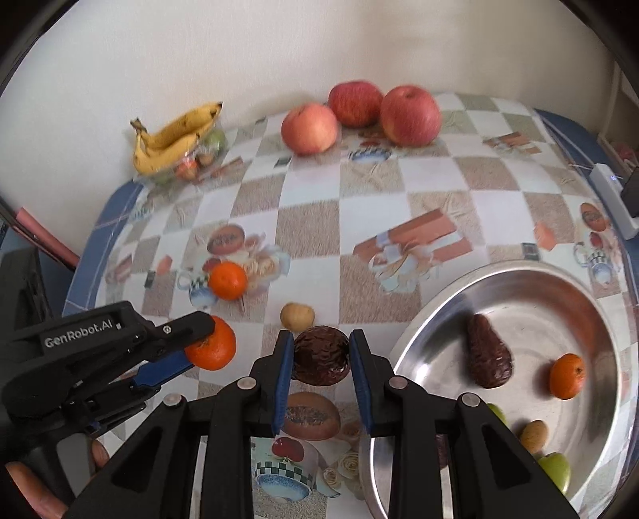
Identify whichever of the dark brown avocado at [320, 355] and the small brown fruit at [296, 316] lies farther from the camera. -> the small brown fruit
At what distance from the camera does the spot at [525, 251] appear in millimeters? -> 169 millimetres
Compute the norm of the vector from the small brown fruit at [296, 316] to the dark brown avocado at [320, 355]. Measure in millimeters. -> 69 millimetres
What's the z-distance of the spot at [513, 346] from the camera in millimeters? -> 145 millimetres
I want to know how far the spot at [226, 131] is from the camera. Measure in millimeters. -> 423 millimetres
